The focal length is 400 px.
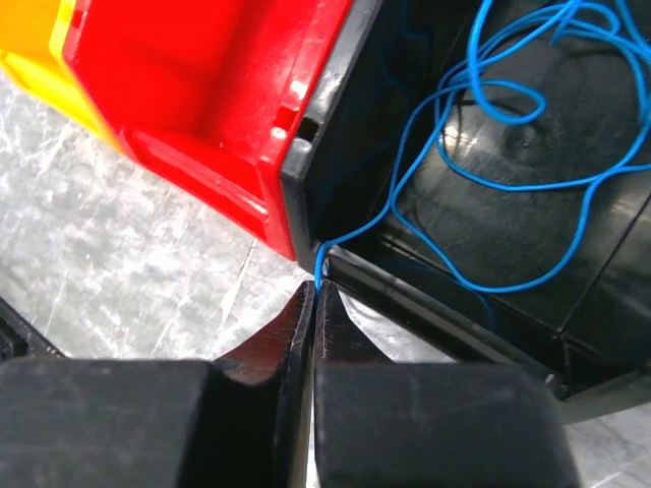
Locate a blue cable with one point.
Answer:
[318,266]

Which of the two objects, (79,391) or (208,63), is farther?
(208,63)

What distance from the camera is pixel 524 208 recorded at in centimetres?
16.9

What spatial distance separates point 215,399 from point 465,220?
0.162 m

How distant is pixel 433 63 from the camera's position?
0.559 feet

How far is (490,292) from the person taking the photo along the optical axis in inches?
6.83

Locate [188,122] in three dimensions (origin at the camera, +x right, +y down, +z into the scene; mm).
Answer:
(-84, -69, 230)

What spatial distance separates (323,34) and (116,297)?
23.6cm

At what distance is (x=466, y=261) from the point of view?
0.589ft

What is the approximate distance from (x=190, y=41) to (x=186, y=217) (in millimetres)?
100

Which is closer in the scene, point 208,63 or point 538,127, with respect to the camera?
point 538,127

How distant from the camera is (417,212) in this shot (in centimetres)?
18.8

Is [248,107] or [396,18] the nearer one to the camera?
[396,18]

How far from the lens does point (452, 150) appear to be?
182mm

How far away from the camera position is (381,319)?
0.199m

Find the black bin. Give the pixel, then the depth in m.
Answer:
[539, 226], 0.167 m

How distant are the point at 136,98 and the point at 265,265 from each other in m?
0.108

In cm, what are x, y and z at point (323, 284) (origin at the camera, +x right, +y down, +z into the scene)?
(-0.3, 1.5, 14.4)

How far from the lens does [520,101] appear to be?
169mm
